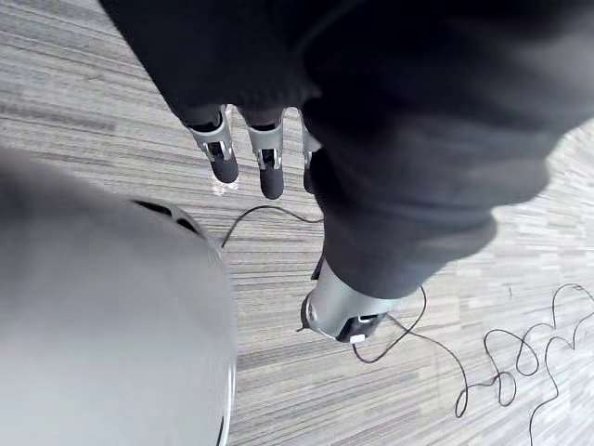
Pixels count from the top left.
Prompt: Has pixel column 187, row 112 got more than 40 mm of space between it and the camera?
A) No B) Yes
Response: B

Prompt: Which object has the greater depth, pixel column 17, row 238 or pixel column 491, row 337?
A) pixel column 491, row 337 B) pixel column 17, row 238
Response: A

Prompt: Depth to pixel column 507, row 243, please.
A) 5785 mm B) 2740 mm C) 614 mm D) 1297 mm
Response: D

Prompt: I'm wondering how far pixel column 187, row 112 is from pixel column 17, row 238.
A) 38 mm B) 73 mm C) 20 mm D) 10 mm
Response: B

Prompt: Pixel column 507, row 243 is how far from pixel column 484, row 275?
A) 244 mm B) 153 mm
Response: A

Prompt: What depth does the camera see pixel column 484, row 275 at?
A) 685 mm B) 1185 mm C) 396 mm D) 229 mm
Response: B

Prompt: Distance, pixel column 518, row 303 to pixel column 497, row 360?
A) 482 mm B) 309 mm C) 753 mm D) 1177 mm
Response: B

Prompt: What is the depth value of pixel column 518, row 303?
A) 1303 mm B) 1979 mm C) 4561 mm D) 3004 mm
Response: A

